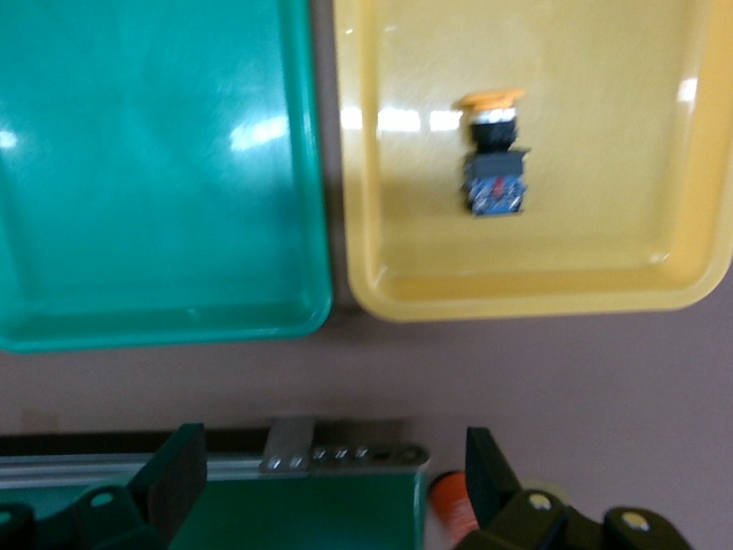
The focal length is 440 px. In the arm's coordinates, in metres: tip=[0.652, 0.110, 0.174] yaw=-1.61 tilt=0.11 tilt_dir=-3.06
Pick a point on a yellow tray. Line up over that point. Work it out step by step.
Yellow tray: at (624, 224)
Where the gripper would land: (349, 304)
Offset right in the image ≈ 0.204 m
Offset up in the image ≈ 0.058 m
Image right, in the arm's axes = (cos(yaw), sin(yaw)) = (cos(-1.61), sin(-1.61)) = (-0.039, -0.999)
Image up, in the arm's axes = (-sin(yaw), cos(yaw)) = (0.999, -0.039)
Move = offset right × image right + offset up × image up = 0.204 × (-0.039, -0.999) + 0.058 × (0.999, -0.039) = (0.050, -0.206) m
New position = tip + move = (0.652, 0.110) + (0.050, -0.206) = (0.702, -0.096) m
Length of the move = √(0.050² + (-0.206)²) = 0.212 m
Lined up already (within 0.02 m)? 0.212 ≥ 0.02, so no
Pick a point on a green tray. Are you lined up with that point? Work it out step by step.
Green tray: at (162, 194)
Where the gripper would land: (349, 304)
Offset right in the image ≈ -0.129 m
Offset up in the image ≈ 0.084 m
Image right, in the arm's axes = (cos(yaw), sin(yaw)) = (cos(-1.61), sin(-1.61)) = (-0.039, -0.999)
Image up, in the arm's axes = (-sin(yaw), cos(yaw)) = (0.999, -0.039)
Move = offset right × image right + offset up × image up = -0.129 × (-0.039, -0.999) + 0.084 × (0.999, -0.039) = (0.089, 0.126) m
New position = tip + move = (0.652, 0.110) + (0.089, 0.126) = (0.741, 0.236) m
Length of the move = √(0.089² + 0.126²) = 0.154 m
Lined up (within 0.02 m)? 0.154 ≥ 0.02, so no
